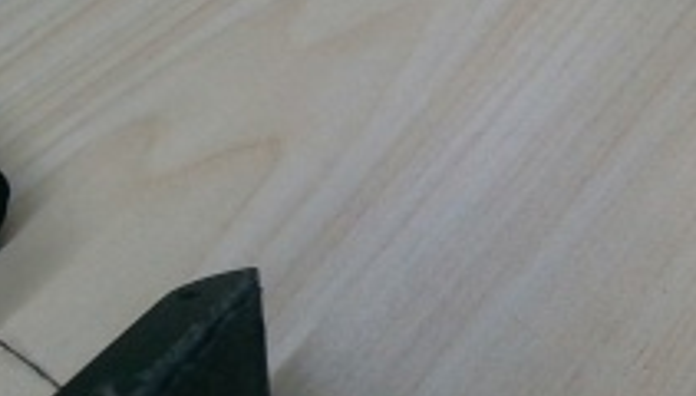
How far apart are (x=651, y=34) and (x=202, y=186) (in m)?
0.088

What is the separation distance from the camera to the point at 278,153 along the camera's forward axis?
0.131m

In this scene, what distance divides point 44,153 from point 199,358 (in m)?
0.077

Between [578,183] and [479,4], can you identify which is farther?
[479,4]

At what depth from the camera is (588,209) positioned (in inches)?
4.54

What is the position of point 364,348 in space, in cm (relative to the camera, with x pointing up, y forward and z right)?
(-2.3, 10.9, 0.3)

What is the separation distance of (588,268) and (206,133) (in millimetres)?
71

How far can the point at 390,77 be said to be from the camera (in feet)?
0.448

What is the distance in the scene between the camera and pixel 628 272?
0.108 meters

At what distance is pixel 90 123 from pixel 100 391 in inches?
3.26

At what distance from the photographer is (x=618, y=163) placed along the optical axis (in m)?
0.119

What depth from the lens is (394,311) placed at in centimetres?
11.1

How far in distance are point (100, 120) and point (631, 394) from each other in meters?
0.104

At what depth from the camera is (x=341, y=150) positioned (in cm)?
12.9

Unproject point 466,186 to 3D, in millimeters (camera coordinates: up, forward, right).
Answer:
(2, 121, 20)

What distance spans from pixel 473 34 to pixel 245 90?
0.145 ft

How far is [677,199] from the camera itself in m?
0.114

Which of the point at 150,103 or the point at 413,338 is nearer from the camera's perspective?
the point at 413,338

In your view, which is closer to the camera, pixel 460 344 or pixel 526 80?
pixel 460 344

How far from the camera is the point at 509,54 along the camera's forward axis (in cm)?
13.6

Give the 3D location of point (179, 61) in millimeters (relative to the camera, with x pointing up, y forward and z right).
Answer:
(25, 146, -31)
